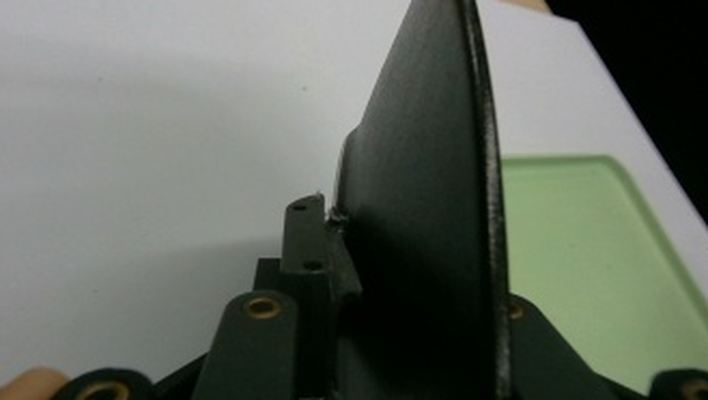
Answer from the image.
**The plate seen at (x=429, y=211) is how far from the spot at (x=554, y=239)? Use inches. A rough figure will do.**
Between the spot at (x=554, y=239) and the plate seen at (x=429, y=211), the distance is 15 inches.

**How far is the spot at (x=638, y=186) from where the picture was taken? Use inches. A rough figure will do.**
Looking through the camera, the spot at (x=638, y=186) is about 22 inches away.

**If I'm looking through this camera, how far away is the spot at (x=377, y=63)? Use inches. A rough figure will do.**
The estimated depth of the spot at (x=377, y=63) from the camera is 15 inches.

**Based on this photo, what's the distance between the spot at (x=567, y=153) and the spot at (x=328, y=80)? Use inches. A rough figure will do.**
The spot at (x=328, y=80) lies at a distance from the spot at (x=567, y=153) of about 10 inches.

